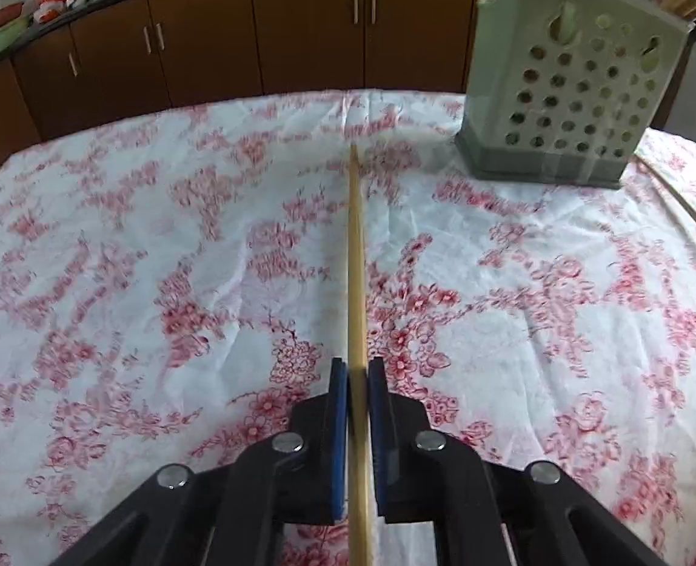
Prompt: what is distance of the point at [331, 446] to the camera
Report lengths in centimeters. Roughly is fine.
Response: Around 8 cm.

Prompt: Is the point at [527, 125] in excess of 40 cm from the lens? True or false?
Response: False

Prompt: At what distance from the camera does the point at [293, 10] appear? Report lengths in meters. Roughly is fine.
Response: 0.99 m from the camera.

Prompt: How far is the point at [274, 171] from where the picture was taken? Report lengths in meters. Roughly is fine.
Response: Somewhere near 0.22 m.

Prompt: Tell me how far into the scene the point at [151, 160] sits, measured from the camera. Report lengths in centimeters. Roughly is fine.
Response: Its depth is about 24 cm.

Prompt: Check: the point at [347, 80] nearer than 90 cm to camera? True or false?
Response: False

